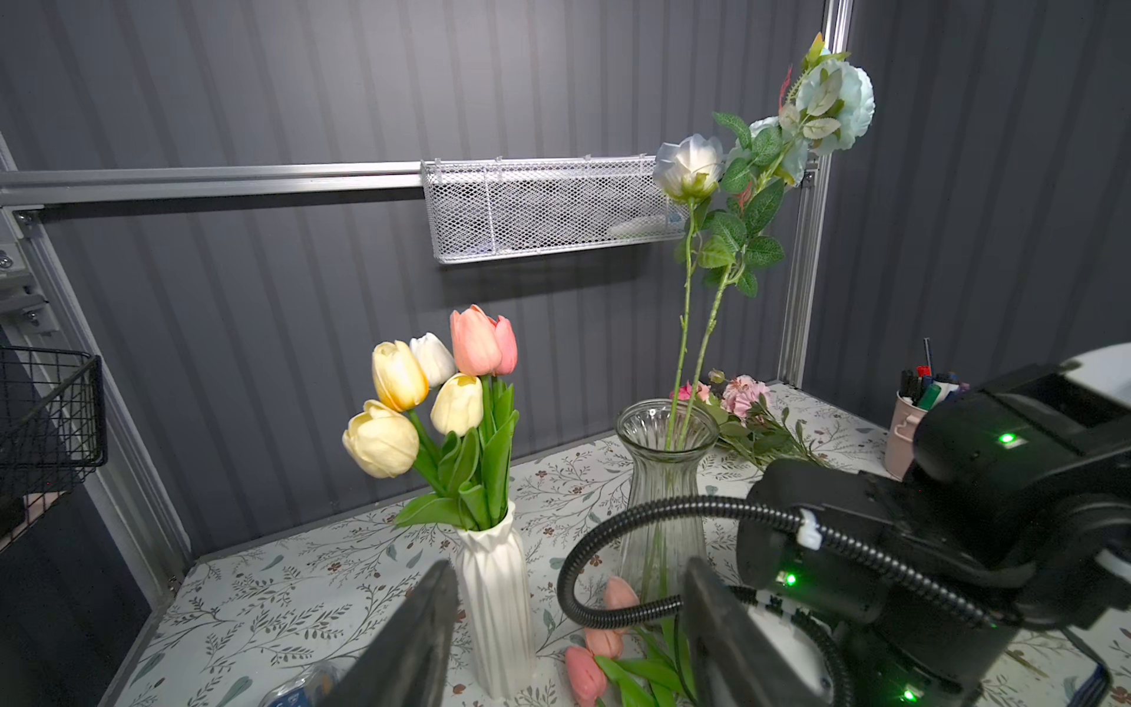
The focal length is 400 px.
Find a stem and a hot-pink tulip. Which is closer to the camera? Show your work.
Stem: pixel (669, 438), depth ~ 40.6 cm
Hot-pink tulip: pixel (477, 352), depth ~ 26.8 cm
Depths: 26.8 < 40.6
Answer: hot-pink tulip
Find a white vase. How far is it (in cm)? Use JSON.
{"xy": [492, 558], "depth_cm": 33.1}
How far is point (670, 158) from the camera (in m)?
0.425
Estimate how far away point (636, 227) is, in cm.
59.4
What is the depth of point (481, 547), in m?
0.324
